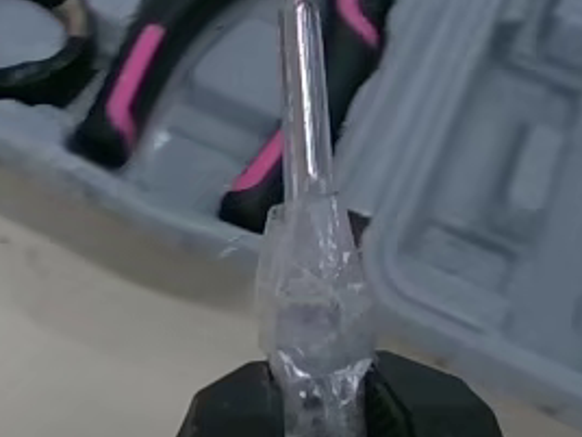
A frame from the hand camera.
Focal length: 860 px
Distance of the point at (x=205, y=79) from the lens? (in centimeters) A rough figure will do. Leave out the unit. 21
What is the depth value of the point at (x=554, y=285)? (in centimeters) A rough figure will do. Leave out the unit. 20
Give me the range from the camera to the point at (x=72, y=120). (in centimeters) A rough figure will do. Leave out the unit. 19
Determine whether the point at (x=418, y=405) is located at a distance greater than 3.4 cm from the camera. yes
